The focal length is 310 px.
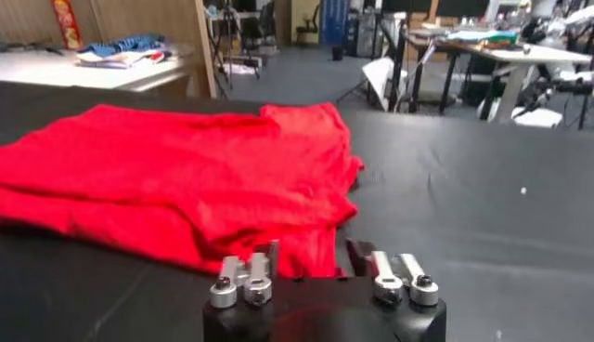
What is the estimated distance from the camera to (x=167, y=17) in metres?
1.406

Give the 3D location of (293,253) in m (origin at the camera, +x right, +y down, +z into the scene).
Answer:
(-0.004, 0.065, 0.258)

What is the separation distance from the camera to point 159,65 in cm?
104.5

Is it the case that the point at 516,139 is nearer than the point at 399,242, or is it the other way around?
the point at 399,242

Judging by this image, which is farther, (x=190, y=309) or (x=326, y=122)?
(x=326, y=122)

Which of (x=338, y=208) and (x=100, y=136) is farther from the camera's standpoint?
(x=100, y=136)

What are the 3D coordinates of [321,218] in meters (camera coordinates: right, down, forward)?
(0.021, 0.040, 0.285)

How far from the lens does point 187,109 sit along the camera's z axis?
23.85 inches

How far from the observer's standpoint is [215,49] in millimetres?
4438

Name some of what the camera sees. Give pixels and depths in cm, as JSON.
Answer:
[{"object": "shirt", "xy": [177, 182], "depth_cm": 34.2}]

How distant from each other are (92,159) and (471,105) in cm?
363.7

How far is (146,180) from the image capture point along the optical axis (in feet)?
1.118

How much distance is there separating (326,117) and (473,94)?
3.551 m

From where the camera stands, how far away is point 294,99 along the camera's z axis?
136.00 inches

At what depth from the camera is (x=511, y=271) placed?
0.827 feet

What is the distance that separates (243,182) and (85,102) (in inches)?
20.26

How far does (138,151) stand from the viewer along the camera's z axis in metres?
0.423

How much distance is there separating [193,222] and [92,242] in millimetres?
97
